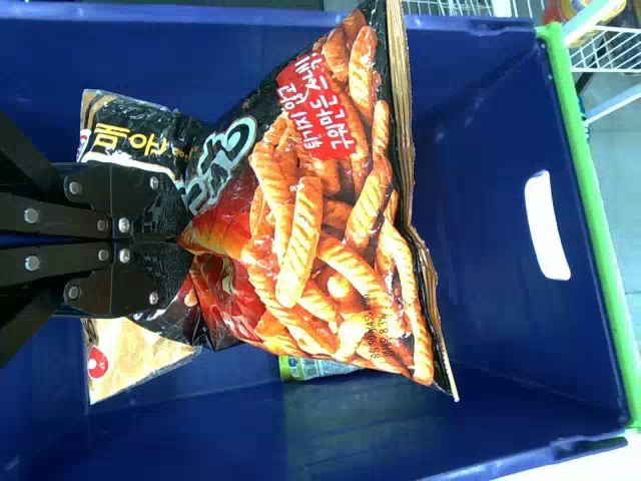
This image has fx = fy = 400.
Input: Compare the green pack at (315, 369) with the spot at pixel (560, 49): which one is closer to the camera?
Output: the spot at pixel (560, 49)
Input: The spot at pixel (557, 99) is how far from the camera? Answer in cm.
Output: about 11.0 cm
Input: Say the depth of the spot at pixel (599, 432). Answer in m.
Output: about 0.094 m
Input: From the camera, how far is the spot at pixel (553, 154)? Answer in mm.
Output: about 113 mm
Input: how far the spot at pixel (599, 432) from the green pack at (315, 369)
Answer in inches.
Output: about 4.2 in
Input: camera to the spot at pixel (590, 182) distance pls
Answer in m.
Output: about 0.104 m
